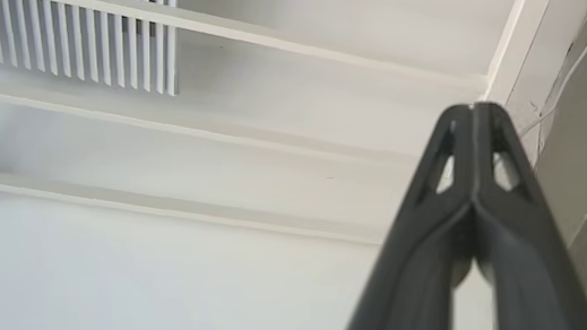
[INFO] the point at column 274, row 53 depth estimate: 112.8cm
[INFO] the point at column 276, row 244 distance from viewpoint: 112.7cm
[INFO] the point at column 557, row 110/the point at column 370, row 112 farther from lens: the point at column 370, row 112
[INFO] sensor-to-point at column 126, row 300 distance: 111.7cm
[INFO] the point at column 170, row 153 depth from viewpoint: 112.4cm
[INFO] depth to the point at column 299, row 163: 112.9cm
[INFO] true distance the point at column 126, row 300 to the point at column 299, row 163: 36.9cm
